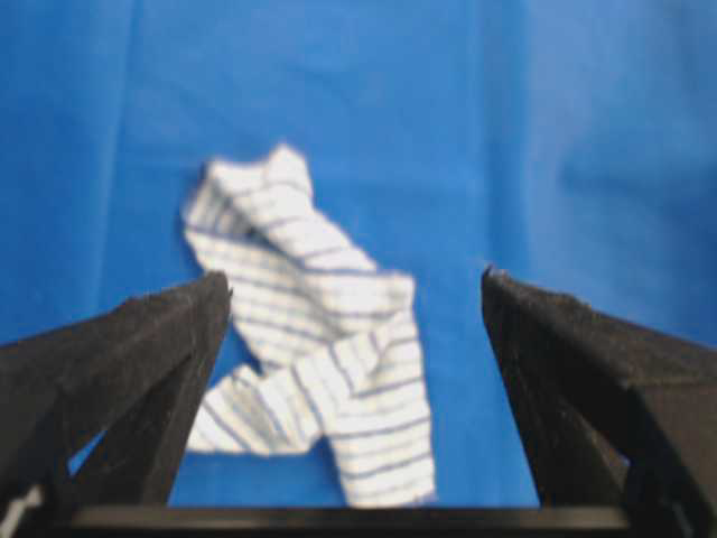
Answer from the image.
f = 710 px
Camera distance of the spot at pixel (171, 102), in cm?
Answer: 56.7 cm
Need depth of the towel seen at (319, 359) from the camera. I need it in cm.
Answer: 48.3 cm
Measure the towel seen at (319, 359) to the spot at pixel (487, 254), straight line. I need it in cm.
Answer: 15.0 cm
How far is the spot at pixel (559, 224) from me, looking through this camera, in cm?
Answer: 54.0 cm
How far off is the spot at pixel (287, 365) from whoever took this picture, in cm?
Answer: 49.1 cm
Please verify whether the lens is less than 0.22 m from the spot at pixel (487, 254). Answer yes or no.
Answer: No
